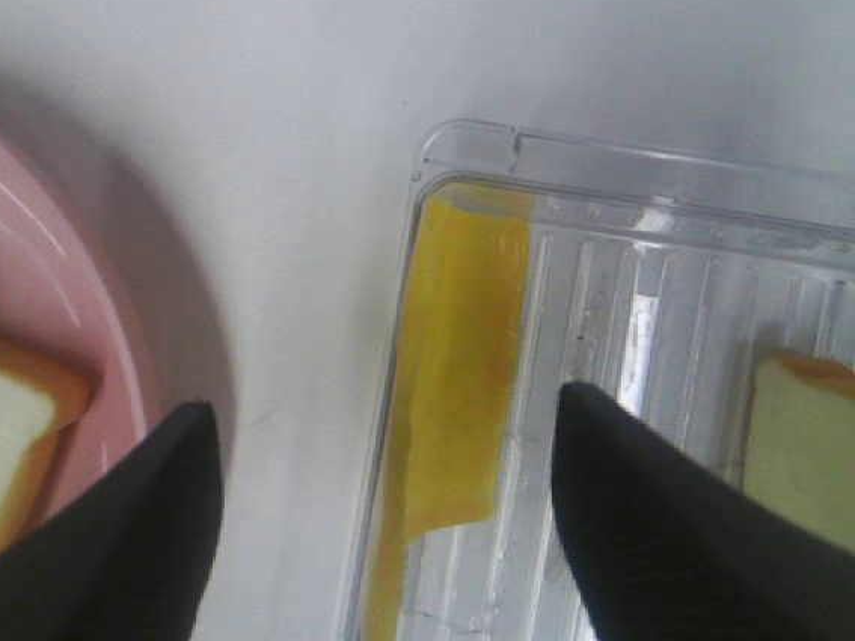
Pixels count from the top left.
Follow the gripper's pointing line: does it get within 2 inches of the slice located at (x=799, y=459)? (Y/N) N
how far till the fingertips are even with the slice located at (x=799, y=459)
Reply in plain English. Roughly 1.8 inches ahead of the tips.
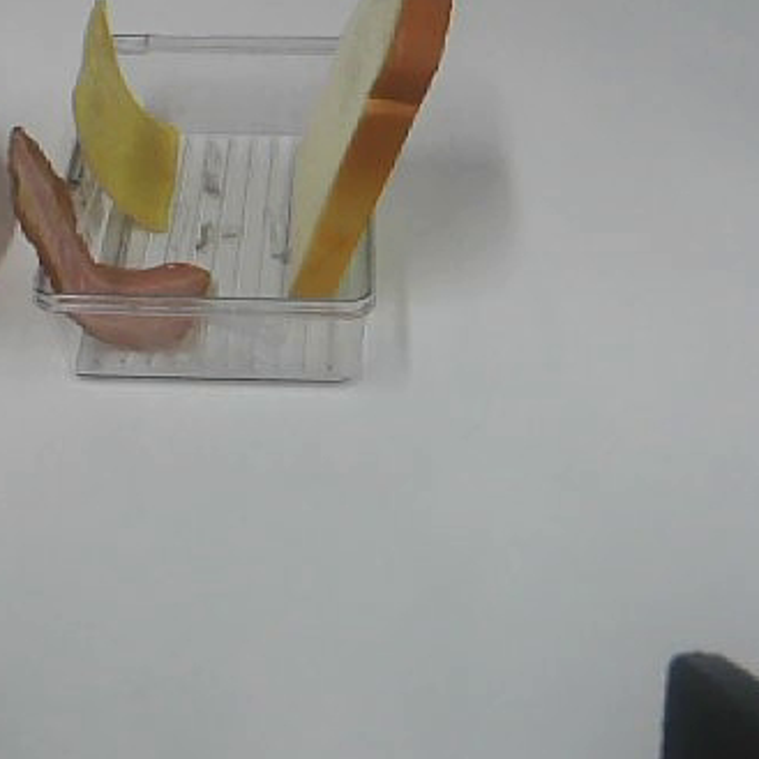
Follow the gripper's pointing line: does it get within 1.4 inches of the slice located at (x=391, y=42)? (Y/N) N
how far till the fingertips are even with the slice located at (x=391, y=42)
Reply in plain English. Roughly 13.5 inches ahead of the tips.
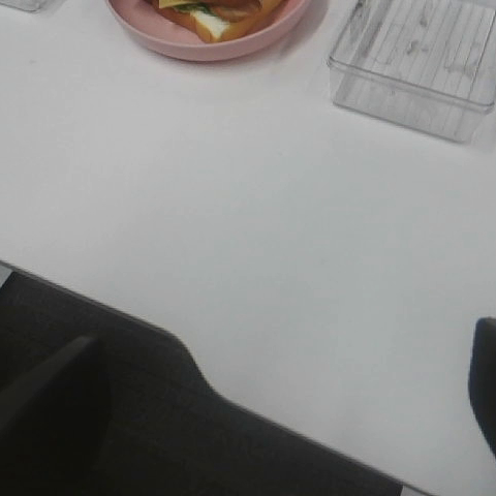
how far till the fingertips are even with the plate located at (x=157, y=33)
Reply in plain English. Roughly 16.4 inches ahead of the tips.
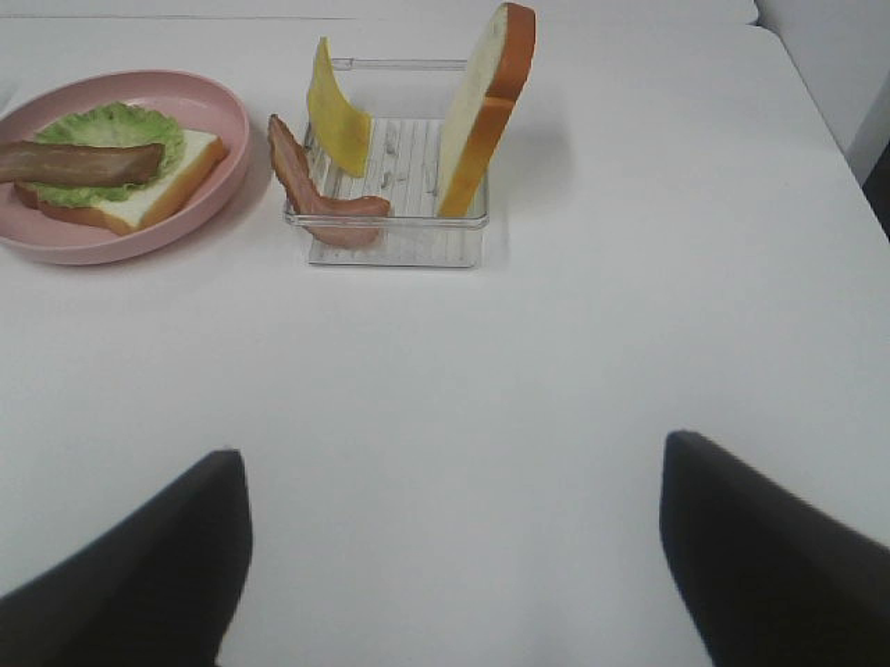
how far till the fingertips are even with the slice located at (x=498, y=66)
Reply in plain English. Roughly 13.5 inches ahead of the tips.
